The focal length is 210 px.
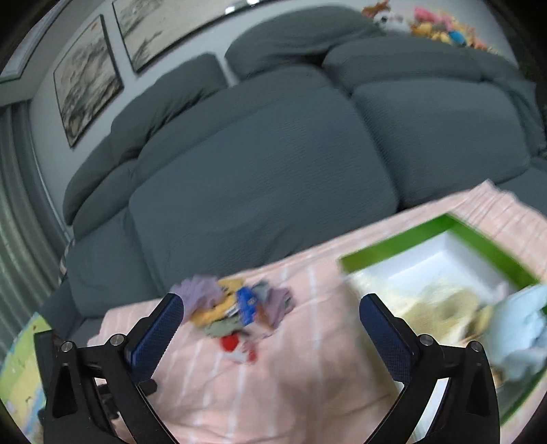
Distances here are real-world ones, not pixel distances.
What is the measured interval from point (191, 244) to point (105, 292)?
0.457 meters

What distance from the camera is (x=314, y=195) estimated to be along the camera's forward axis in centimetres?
41.2

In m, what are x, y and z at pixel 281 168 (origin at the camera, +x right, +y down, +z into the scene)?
(0.022, -0.131, 0.409)

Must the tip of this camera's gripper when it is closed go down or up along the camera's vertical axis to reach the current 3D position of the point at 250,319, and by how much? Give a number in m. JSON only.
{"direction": "down", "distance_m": 0.084}

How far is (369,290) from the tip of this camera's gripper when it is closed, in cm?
10.3

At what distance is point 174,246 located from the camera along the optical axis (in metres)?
0.502

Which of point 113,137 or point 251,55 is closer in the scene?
point 251,55

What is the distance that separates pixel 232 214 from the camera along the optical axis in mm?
441

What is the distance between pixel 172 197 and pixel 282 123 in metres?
0.314

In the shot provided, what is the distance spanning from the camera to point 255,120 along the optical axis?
1.392 ft

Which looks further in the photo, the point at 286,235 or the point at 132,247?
the point at 132,247

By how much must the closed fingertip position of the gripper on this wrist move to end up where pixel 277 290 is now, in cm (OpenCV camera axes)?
(0.9, 6.1, 22.4)

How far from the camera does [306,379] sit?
20.6 cm

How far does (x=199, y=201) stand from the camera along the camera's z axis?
45.6cm

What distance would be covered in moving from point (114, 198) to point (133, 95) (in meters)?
0.542

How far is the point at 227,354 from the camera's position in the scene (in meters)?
0.257

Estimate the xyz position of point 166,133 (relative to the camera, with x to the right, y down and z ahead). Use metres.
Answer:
(-0.347, -0.332, 0.580)

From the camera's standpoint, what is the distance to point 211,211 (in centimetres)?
45.2

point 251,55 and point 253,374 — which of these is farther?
point 251,55

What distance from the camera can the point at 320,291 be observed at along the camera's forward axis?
1.112 feet

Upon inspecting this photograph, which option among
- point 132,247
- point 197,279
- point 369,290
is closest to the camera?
point 369,290

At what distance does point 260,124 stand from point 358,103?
0.843 ft

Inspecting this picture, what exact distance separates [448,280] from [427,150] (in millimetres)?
312

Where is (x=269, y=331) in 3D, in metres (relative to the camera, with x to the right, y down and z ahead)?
(-0.003, 0.147, 0.295)

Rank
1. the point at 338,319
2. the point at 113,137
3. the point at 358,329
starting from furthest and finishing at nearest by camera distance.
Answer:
1. the point at 113,137
2. the point at 338,319
3. the point at 358,329

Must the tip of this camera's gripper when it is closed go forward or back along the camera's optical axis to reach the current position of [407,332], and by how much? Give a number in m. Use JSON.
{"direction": "back", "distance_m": 0.063}

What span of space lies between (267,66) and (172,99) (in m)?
0.346
